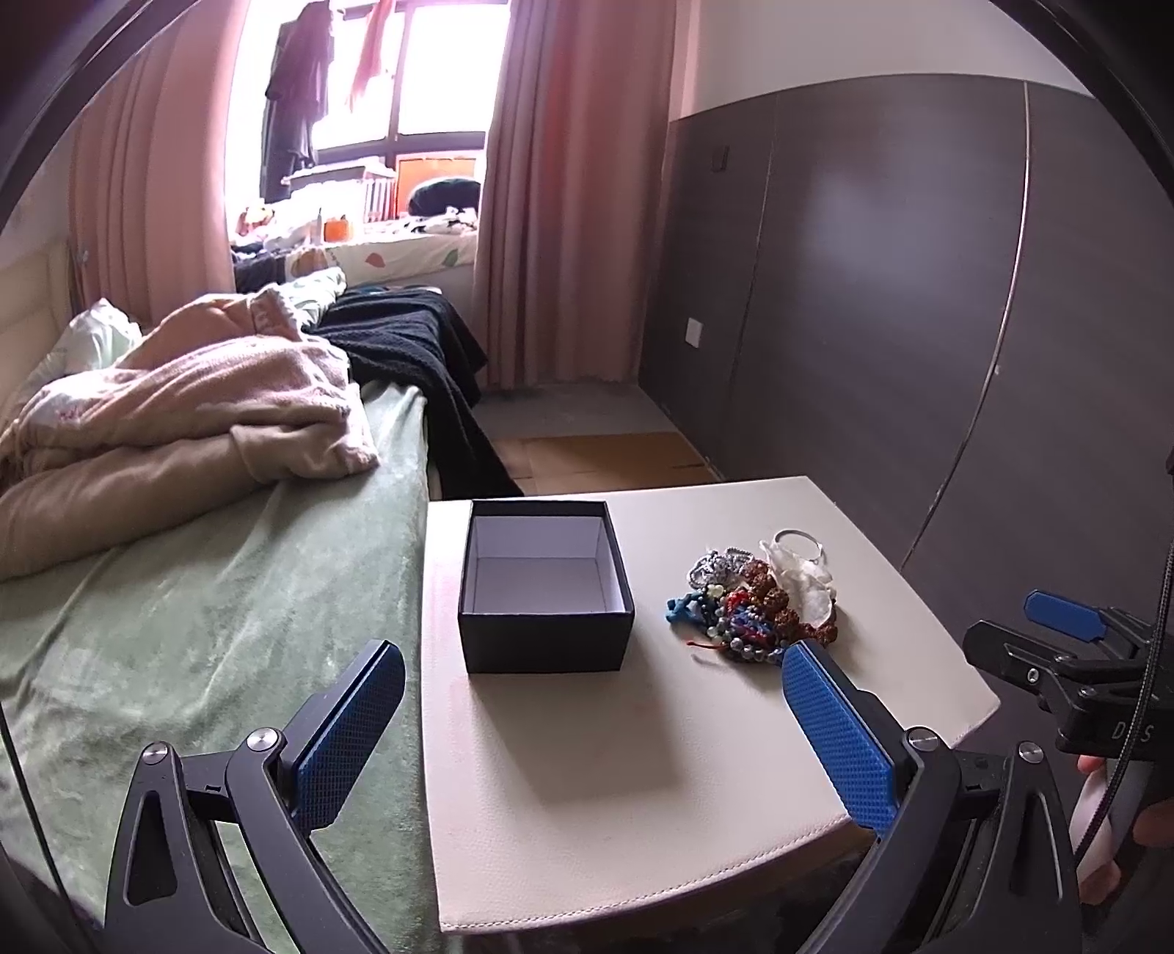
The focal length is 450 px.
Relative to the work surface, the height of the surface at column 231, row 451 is 64 mm.
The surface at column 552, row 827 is 0 mm above the work surface.
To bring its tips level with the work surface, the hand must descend 146 mm.
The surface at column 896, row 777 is 187 mm above the work surface.
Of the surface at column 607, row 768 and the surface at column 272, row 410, the surface at column 607, row 768 is lower.
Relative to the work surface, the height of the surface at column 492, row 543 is 20 mm.
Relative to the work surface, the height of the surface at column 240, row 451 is 63 mm.
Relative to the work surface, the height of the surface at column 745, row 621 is 15 mm.
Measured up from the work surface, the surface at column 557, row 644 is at 32 mm.
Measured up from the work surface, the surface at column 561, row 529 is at 33 mm.
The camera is 251 mm above the work surface.
